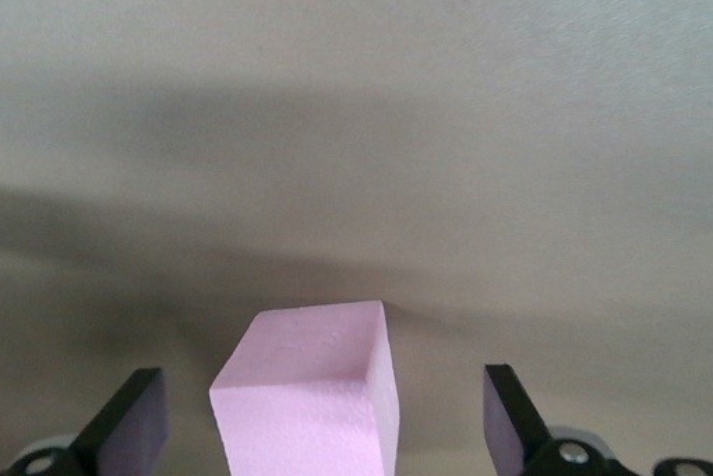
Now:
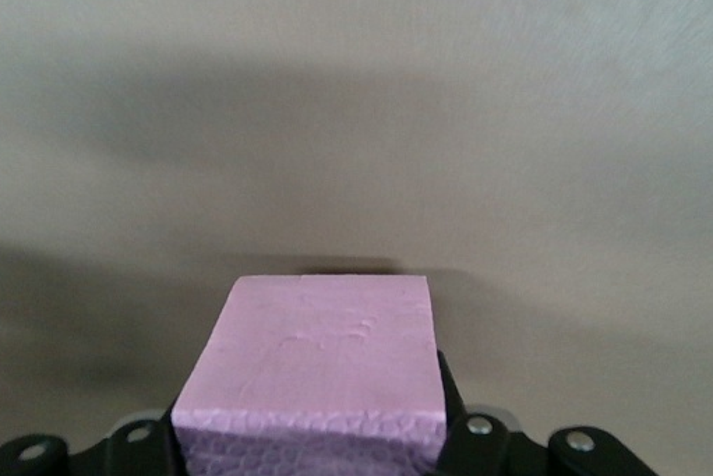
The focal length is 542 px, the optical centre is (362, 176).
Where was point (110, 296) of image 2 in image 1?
[157, 290]
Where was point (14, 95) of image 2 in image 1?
[81, 134]
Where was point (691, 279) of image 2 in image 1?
[609, 262]
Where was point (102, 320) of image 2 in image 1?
[150, 309]
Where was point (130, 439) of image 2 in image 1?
on the gripper
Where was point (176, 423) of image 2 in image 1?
on the gripper
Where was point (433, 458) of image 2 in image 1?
on the gripper
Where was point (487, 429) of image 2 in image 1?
on the gripper
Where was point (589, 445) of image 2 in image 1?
on the gripper
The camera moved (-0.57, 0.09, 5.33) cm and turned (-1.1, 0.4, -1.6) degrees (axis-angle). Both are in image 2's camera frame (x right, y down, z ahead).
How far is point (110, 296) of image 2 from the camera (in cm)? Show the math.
In image 1: (157, 290)
Lens distortion: small
With the camera's turn undone = (157, 290) rotated by (1.1, -0.4, 1.6) degrees = (150, 274)
Disparity in x = 150 - 110 = 40 px
Pixels from centre = 150 - 362 = -212 px
Depth = (focal length * move right - pixels from centre * move ahead) / disparity = (542 * (-0.57) - (-212) * 5.33) / 40 = (-308.94 - (-1129.96)) / 40 = 821.02 / 40 = 20.5 cm
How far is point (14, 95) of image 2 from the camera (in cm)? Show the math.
In image 1: (81, 134)
Lens distortion: small
With the camera's turn undone = (81, 134) rotated by (1.1, -0.4, 1.6) degrees = (77, 115)
Disparity in x = 77 - 14 = 63 px
Pixels from centre = 77 - 362 = -285 px
Depth = (focal length * move right - pixels from centre * move ahead) / disparity = (542 * (-0.57) - (-285) * 5.33) / 63 = (-308.94 - (-1519.05)) / 63 = 1210.11 / 63 = 19.2 cm
